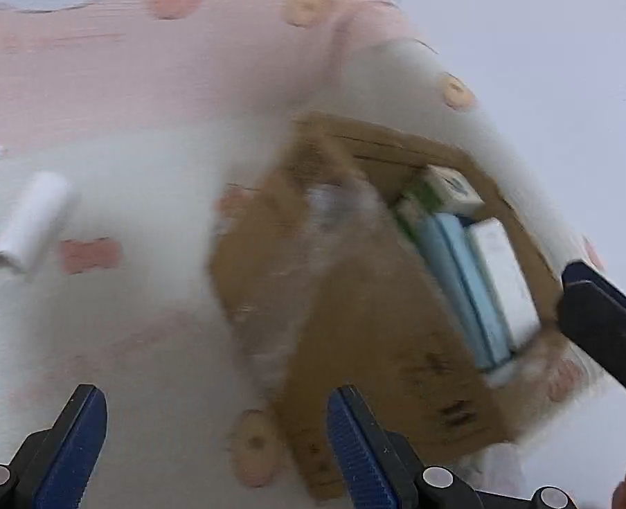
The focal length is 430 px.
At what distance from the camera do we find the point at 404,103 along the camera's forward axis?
535 millimetres

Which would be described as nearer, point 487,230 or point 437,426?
point 437,426

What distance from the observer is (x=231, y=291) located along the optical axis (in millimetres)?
363

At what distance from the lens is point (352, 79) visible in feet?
1.866

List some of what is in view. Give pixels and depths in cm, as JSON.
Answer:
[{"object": "open cardboard box", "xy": [377, 377], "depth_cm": 26.0}]

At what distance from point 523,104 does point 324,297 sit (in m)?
0.477

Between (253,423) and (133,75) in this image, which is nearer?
(253,423)

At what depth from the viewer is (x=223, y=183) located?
0.481 meters

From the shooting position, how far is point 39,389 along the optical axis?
0.790ft

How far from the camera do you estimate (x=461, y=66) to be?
58.5cm

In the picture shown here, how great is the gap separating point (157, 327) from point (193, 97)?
33.2 cm

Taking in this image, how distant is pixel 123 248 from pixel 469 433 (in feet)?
1.030

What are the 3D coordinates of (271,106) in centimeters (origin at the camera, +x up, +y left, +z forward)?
(22.4, 5.6, 61.5)

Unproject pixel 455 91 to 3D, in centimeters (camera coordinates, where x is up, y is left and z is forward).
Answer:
(21.1, -19.3, 50.7)

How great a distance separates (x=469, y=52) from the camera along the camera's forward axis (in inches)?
22.65

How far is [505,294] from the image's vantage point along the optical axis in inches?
16.47

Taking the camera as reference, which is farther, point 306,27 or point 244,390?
point 306,27

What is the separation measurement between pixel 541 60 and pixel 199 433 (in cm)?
64.4
